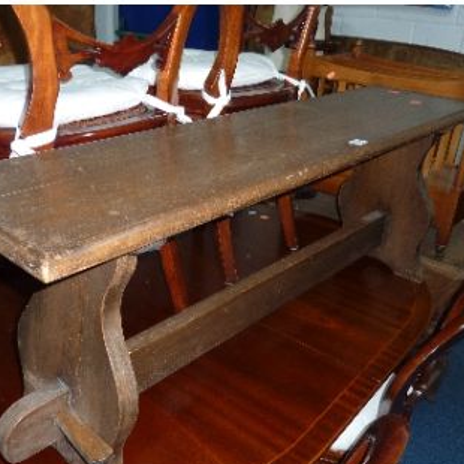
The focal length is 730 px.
Operator: Who is nearer to the camera, the wooden chair frame at (258, 93) or the mahogany oval table at (184, 413)? Tell me briefly.
Robot: That would be the mahogany oval table.
